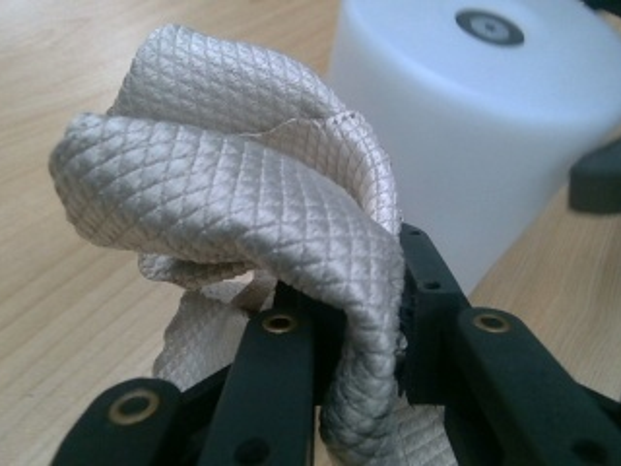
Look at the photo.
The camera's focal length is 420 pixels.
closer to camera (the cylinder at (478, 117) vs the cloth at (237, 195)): cloth
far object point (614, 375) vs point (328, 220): point (614, 375)
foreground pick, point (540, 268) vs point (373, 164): point (373, 164)
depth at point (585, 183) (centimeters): 10
